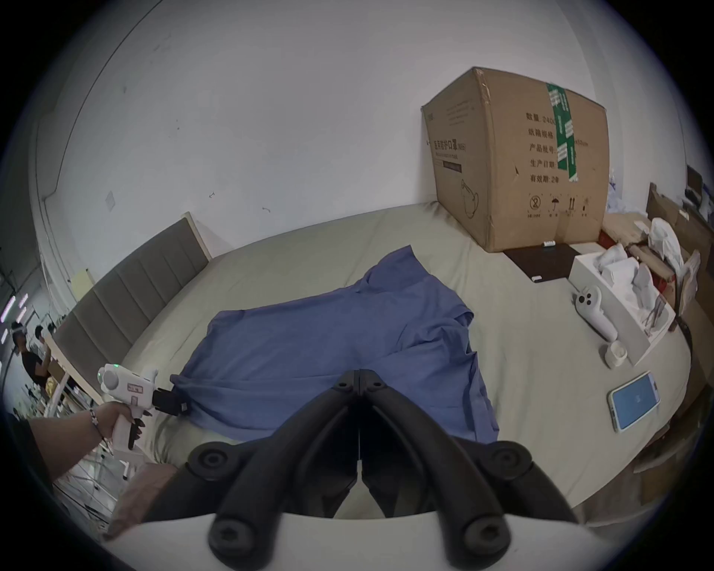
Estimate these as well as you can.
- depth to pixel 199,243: 116.3 cm
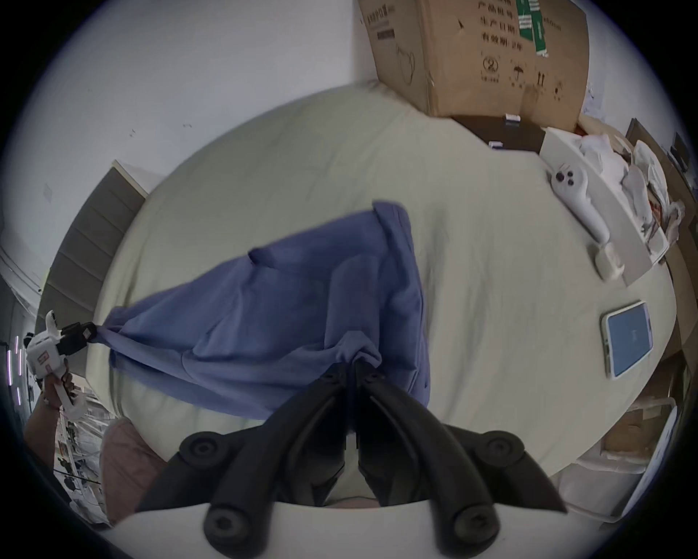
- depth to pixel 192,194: 42.3 cm
